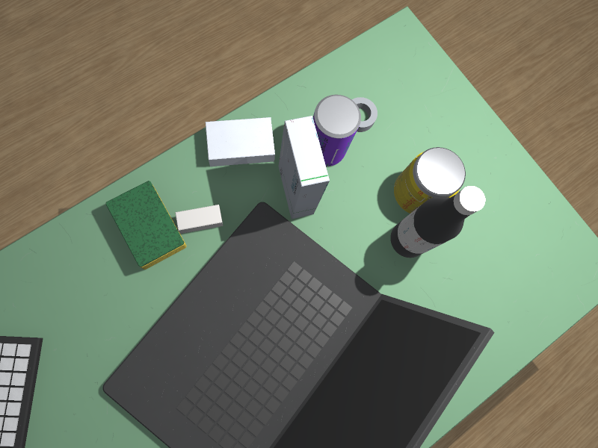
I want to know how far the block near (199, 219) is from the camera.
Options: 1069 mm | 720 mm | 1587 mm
720 mm
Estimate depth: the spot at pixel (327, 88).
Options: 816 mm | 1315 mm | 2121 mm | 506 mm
816 mm
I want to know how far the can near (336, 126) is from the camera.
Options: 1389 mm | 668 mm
668 mm
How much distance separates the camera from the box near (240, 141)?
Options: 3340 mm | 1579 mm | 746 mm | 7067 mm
746 mm
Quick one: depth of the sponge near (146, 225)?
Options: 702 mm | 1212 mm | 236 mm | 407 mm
702 mm
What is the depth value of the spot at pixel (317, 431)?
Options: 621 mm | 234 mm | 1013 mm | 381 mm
621 mm
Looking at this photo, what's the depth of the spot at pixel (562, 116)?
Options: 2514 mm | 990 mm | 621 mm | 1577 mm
1577 mm
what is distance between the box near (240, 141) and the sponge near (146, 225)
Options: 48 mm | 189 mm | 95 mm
189 mm
